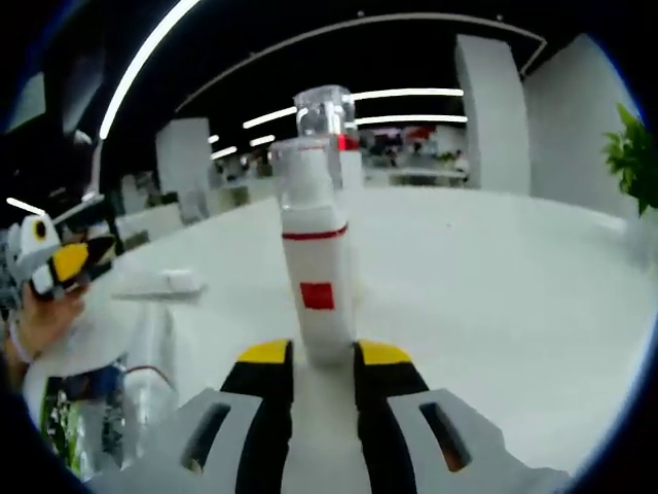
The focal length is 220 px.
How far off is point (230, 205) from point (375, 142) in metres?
2.967

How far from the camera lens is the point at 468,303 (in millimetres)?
151

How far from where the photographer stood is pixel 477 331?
4.80 inches

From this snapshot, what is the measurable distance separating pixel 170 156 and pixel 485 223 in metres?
4.572

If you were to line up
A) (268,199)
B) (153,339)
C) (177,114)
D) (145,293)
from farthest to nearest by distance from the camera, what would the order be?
(177,114)
(268,199)
(145,293)
(153,339)

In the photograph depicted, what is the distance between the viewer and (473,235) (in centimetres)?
28.7

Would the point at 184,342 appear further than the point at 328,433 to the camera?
Yes

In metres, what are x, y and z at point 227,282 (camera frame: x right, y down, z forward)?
(-0.113, 0.040, 0.232)

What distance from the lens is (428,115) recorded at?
3224 millimetres

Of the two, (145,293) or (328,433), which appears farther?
(145,293)

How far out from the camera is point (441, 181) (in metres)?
3.011

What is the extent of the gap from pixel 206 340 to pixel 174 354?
0.032 m

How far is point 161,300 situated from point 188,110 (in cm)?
469.4

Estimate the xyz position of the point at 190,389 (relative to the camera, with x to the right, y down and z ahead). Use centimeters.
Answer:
(-8.6, 9.1, 9.8)

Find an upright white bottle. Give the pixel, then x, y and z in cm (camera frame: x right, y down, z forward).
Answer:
(318, 268), at (-0.3, 0.9, 9.3)

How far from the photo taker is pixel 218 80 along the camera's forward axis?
2458 mm

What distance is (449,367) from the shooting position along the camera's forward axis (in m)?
0.101

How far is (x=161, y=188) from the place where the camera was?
331.6 centimetres
